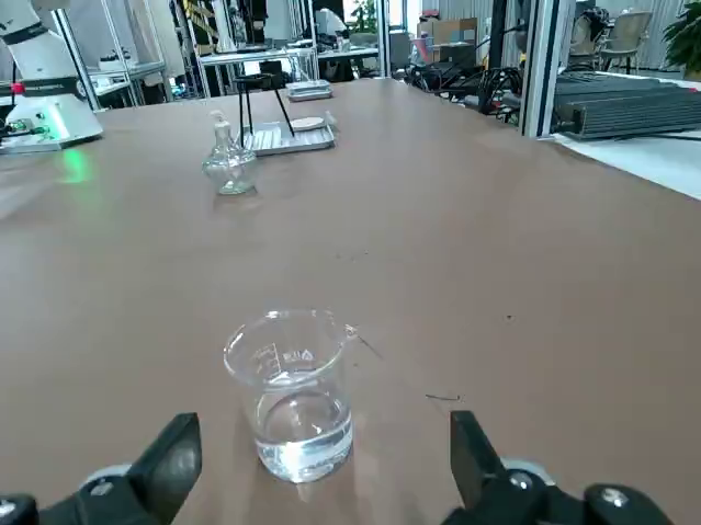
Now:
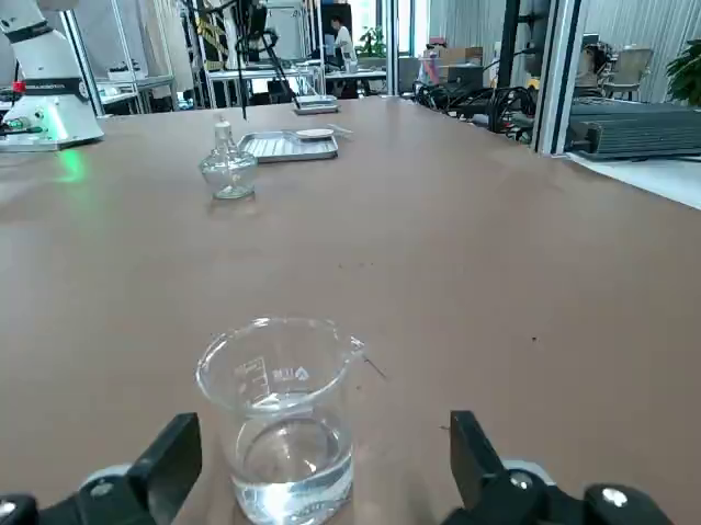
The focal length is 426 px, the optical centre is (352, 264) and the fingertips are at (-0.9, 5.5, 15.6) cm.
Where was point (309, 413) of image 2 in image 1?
[315, 387]
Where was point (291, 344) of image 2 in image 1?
[297, 332]
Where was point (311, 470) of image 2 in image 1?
[317, 432]
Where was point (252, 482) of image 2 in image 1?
[271, 443]
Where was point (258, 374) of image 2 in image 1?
[271, 357]
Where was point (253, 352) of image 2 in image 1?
[267, 340]
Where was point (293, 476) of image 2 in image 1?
[303, 437]
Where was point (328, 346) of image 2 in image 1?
[328, 332]
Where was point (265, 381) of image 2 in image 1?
[277, 363]
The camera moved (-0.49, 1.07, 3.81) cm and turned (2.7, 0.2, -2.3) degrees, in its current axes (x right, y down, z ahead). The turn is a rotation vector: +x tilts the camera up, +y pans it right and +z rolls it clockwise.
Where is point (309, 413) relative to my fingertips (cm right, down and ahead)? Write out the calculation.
Same point in image 1: (315, 387)
Lens distortion: small
Corrected for the turn = (315, 387) rotated by (-2.7, -0.2, 2.3) degrees = (308, 407)
Shift in y = 407 - 413 = -6 px, too small to triangulate
Depth by eye ≈ 21.6 cm
Right of the camera = (x - centre x) · depth / focal length = (309 - 352) · 21.6 / 426 = -2.2 cm
Down from the camera = (y - centre y) · depth / focal length = (413 - 264) · 21.6 / 426 = 7.6 cm
From the fingertips = (right, down, depth) - fingertips = (-2.2, 7.6, 21.6) - (-0.9, 5.5, 15.6) = (-1.3, 2.1, 6.0) cm
Is that point where the fingertips would close? no
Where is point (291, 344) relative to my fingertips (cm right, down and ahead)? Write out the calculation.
Same point in image 1: (297, 332)
Lens distortion: small
Corrected for the turn = (297, 332) rotated by (-2.7, -0.2, 2.3) degrees = (292, 350)
Shift in y = 350 - 344 = 6 px, too small to triangulate
Depth by eye ≈ 19.6 cm
Right of the camera = (x - centre x) · depth / focal length = (291 - 352) · 19.6 / 426 = -2.8 cm
Down from the camera = (y - centre y) · depth / focal length = (344 - 264) · 19.6 / 426 = 3.7 cm
From the fingertips = (right, down, depth) - fingertips = (-2.8, 3.7, 19.6) - (-0.9, 5.5, 15.6) = (-1.9, -1.8, 4.0) cm
Is that point where the fingertips would close? no
